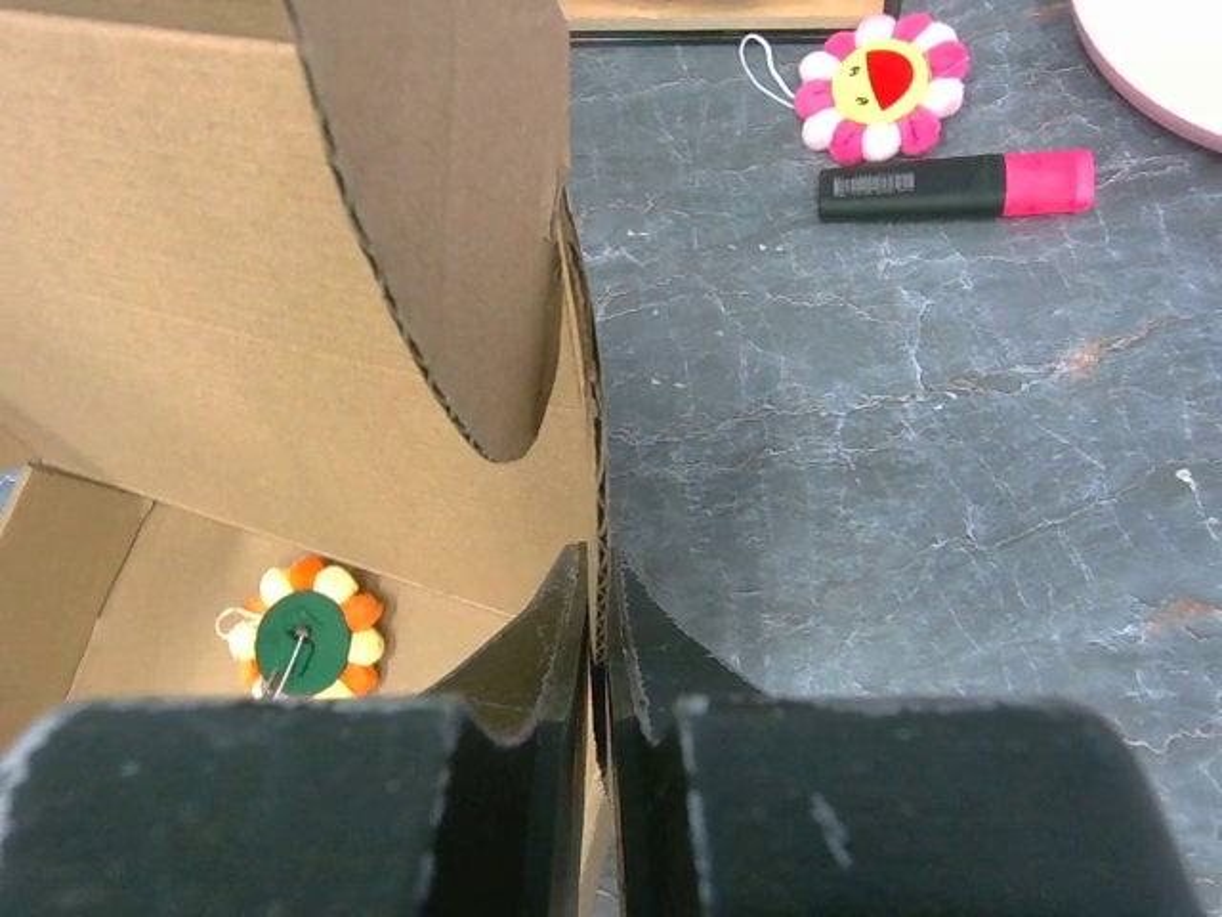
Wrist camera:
object width the black-and-pink marker at x=995, y=186: 25 mm
estimated depth of the black-and-pink marker at x=995, y=186: 299 mm
